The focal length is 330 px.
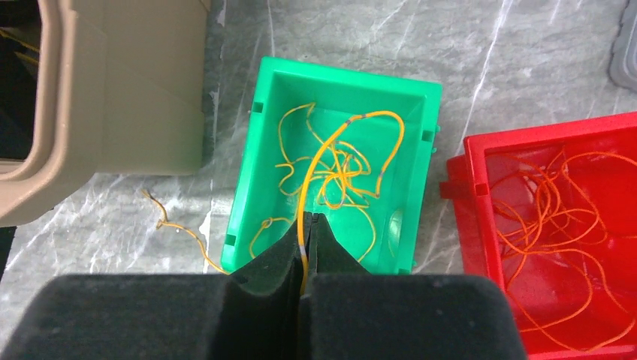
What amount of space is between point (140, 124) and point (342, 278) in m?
0.20

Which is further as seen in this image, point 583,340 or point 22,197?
point 583,340

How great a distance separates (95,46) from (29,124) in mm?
189

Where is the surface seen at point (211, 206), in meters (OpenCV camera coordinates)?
(-0.102, 0.025, 0.295)

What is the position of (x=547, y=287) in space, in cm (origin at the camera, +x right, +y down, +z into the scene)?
(18.4, 9.0, 26.7)

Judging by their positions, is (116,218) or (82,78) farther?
(116,218)

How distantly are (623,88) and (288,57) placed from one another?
11.34 inches

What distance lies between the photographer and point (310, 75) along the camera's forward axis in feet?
0.70

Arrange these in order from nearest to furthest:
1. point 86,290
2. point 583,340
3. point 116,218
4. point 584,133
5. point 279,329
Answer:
1. point 86,290
2. point 279,329
3. point 584,133
4. point 583,340
5. point 116,218

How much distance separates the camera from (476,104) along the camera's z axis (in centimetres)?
28.3

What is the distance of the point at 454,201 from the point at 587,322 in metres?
0.13

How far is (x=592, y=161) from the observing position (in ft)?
0.76

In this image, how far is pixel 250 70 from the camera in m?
0.30

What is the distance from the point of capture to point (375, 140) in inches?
11.01

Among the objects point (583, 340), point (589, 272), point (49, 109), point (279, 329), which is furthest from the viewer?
point (589, 272)

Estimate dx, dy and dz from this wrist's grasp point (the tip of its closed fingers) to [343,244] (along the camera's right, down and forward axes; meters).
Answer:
(0.022, 0.038, 0.130)

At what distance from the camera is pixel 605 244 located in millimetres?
240

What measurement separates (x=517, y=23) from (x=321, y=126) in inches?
7.68

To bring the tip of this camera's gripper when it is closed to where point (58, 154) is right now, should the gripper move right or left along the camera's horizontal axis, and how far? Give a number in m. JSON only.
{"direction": "left", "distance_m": 0.095}

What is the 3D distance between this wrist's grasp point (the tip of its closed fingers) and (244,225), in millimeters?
81

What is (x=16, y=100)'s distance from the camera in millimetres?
250

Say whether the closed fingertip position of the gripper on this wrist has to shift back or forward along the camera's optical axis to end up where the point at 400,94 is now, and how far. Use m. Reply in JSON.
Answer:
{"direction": "forward", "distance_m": 0.063}

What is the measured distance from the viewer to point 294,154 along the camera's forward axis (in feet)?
0.92

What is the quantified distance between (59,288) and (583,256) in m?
0.32

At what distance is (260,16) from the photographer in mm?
299

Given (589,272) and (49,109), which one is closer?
(49,109)

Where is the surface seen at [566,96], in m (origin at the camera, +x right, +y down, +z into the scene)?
(0.209, -0.071, 0.279)
